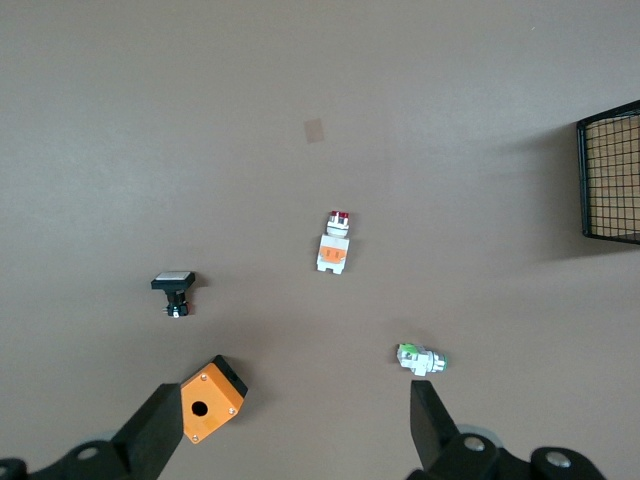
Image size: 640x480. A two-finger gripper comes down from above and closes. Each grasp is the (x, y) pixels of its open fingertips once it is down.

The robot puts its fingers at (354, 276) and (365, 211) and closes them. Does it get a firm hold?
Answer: No

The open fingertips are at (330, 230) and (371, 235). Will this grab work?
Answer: No

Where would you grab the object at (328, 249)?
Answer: [[314, 236], [355, 244]]

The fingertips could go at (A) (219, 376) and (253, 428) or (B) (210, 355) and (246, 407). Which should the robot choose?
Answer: B

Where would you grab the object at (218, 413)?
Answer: [[191, 370], [244, 406]]

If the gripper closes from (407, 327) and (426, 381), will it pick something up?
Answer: Yes

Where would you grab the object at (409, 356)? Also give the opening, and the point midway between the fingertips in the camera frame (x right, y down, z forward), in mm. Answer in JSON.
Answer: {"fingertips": [[419, 381], [420, 330]], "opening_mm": 75, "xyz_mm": [136, 157, 544]}

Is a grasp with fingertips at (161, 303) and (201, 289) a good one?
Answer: Yes

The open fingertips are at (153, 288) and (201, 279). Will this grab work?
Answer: Yes

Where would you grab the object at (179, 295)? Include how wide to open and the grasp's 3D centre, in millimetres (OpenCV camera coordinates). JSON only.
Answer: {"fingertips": [[148, 284], [205, 283]], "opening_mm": 81, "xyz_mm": [-206, 56, 544]}

